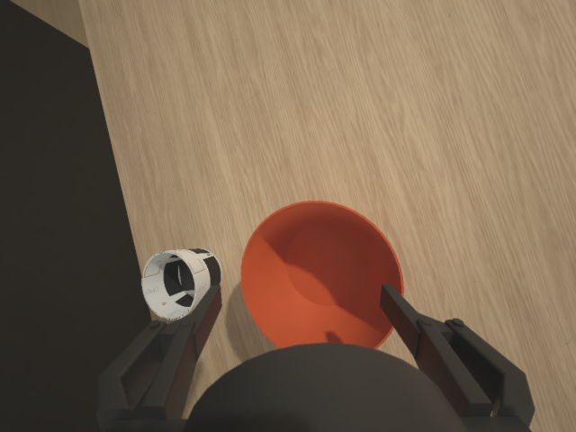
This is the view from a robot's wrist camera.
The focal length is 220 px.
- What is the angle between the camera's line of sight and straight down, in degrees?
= 18
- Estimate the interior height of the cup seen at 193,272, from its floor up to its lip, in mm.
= 48
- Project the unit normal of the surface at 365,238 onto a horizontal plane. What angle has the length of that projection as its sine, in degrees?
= 64
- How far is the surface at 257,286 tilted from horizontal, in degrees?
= 76
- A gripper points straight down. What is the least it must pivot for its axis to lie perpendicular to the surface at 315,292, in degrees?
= 0
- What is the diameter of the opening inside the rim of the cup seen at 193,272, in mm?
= 73
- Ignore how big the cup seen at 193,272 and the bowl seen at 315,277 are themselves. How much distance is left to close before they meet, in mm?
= 65
